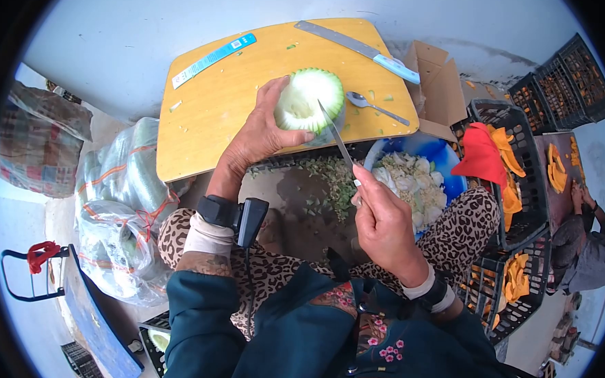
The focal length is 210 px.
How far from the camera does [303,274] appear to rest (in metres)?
0.37

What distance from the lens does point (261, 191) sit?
2.249 ft

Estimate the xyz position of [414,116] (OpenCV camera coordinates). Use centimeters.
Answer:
(24.0, -16.2, 39.0)

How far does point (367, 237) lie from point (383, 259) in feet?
0.11

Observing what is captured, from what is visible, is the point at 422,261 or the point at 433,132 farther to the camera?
the point at 433,132

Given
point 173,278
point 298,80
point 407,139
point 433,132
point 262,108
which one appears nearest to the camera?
point 173,278

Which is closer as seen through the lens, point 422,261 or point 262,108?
point 422,261

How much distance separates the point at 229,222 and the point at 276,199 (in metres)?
0.41

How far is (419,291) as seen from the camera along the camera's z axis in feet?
0.75

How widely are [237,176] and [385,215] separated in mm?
192

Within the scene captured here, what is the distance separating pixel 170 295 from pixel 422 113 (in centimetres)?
90.9

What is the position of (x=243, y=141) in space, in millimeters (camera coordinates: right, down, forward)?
(-77, -64, 266)

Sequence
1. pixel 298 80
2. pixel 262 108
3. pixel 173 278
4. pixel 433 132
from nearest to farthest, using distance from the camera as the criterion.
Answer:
pixel 173 278
pixel 262 108
pixel 298 80
pixel 433 132

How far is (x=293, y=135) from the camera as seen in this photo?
0.27 metres

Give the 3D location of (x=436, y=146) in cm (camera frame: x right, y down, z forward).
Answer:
(42.5, -14.4, 56.5)

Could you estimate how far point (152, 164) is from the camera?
49.0cm

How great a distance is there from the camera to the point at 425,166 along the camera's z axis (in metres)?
0.61

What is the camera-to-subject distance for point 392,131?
38.7 centimetres

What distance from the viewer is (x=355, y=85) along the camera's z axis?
40.1cm

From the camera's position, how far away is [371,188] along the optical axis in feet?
0.74

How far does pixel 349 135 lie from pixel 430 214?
433mm

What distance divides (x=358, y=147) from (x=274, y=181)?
29.1 cm

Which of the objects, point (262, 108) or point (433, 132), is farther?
point (433, 132)
